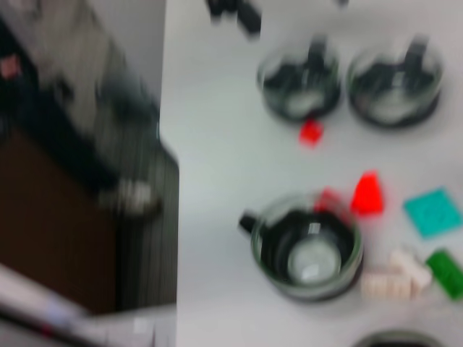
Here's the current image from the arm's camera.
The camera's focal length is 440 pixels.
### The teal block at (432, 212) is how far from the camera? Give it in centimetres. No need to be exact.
33 cm

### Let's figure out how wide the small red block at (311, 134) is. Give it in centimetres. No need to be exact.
2 cm

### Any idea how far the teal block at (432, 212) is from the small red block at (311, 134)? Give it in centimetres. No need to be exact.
13 cm

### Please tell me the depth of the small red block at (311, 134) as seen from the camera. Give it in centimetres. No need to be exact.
42 cm

